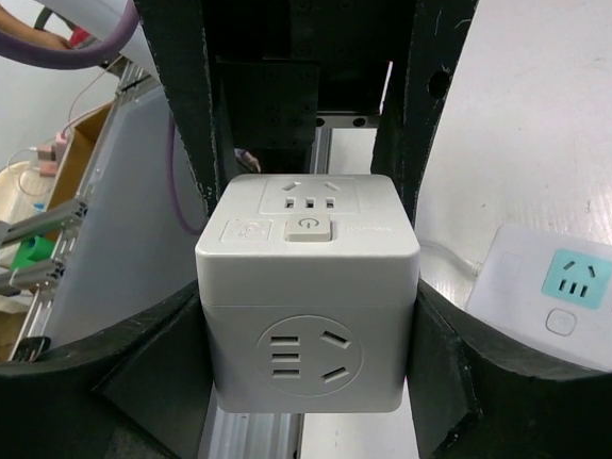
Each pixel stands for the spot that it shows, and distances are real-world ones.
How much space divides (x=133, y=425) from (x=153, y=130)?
74.1 centimetres

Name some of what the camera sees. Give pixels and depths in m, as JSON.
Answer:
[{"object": "bench", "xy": [543, 91], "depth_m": 0.367}, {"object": "power strip", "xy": [575, 292], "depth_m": 0.260}, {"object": "white cube plug", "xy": [308, 251], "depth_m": 0.105}]

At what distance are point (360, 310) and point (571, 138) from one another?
31.9 cm

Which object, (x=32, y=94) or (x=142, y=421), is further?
(x=32, y=94)

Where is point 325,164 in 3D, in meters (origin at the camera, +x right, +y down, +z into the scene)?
(0.022, -0.075, 0.483)

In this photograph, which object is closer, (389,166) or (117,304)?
(389,166)

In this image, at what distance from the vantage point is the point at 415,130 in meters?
0.146

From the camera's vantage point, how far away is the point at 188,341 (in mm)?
109

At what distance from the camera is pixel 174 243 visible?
57.2 cm

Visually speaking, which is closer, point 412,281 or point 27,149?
point 412,281

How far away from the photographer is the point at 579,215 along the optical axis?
0.999 feet

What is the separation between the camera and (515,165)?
0.352 m

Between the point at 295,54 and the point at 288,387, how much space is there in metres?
0.118

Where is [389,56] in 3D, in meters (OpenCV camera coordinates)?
(0.032, -0.067, 0.160)

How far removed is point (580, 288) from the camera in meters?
0.259

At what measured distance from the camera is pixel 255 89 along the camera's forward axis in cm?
17.2

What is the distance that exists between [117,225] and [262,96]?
0.576m

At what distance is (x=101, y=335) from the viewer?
0.294 feet
